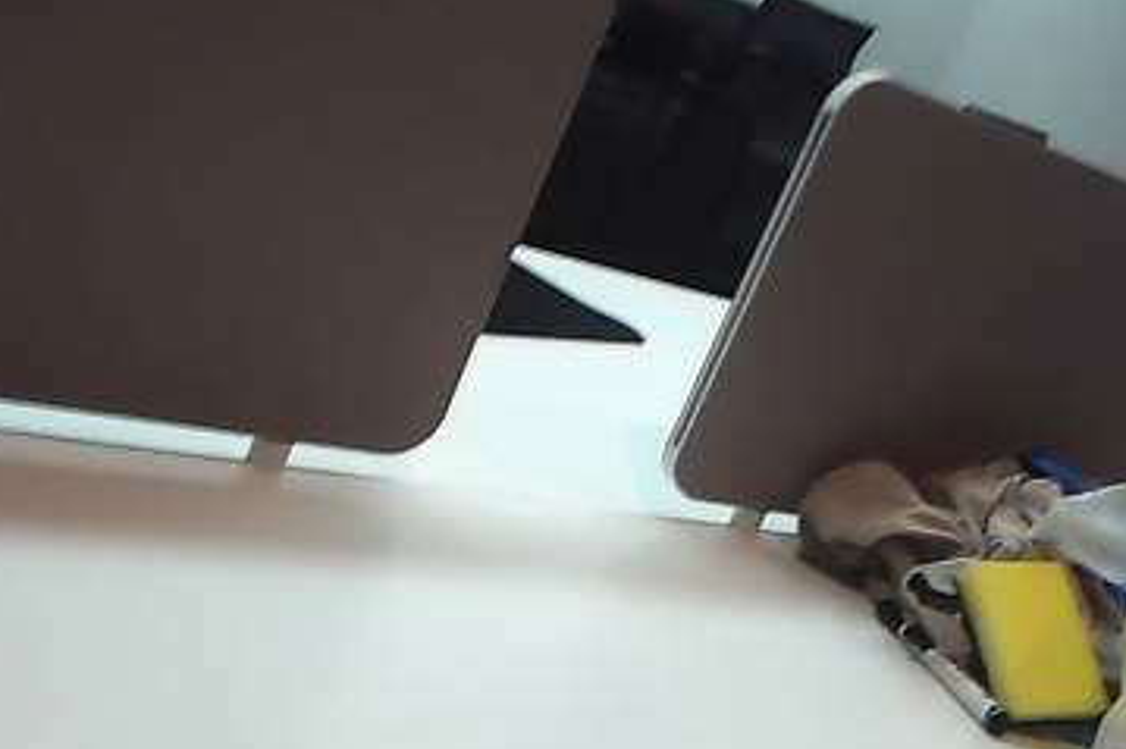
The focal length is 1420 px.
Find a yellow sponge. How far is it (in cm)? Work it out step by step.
Pixel: (1020, 603)
Edges: (1012, 561), (1053, 719)
Apparent size = sqrt((1053 - 1012)^2 + (719 - 561)^2) = 163 px
Real size ≈ 10.4 cm
Distance = focal length * real size / apparent size = 1420 * 10.4 / 163 = 90.6 cm
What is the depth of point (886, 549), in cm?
102.6
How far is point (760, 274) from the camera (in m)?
0.964
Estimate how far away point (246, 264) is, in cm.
76.8
